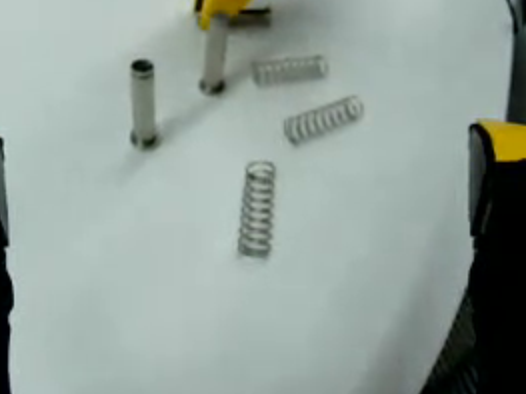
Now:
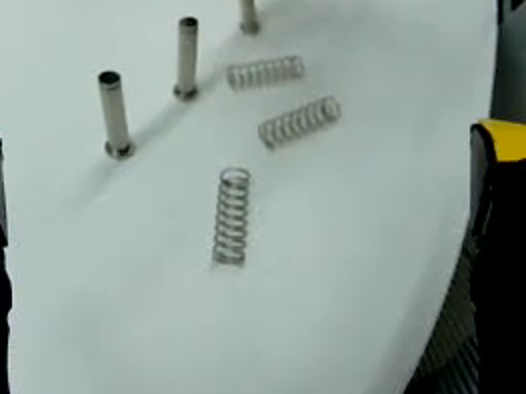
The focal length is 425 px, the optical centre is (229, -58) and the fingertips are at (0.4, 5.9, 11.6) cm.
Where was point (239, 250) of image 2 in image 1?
[264, 243]
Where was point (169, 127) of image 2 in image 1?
[194, 120]
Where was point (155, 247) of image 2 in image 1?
[179, 238]
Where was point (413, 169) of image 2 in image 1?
[432, 170]
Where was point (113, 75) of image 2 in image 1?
[145, 63]
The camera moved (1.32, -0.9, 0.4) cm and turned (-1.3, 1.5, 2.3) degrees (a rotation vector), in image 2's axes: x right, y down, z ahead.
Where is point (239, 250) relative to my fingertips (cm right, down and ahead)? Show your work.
In image 1: (264, 243)
Lens distortion: too large to triangulate
Depth by eye ≈ 16.8 cm
Right of the camera ≈ 0.5 cm
Down from the camera ≈ 15.1 cm
Offset = (right, down, depth) - fingertips = (0.5, 15.1, 16.8) - (0.4, 5.9, 11.6) = (0.1, 9.2, 5.2) cm
Between the fingers? no
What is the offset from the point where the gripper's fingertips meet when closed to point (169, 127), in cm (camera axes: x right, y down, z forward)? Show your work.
In image 1: (194, 120)
Lens distortion: too large to triangulate
Depth by eye ≈ 24.0 cm
Right of the camera ≈ -3.7 cm
Down from the camera ≈ 11.2 cm
Offset = (right, down, depth) - fingertips = (-3.7, 11.2, 24.0) - (0.4, 5.9, 11.6) = (-4.1, 5.3, 12.4) cm
Between the fingers? no
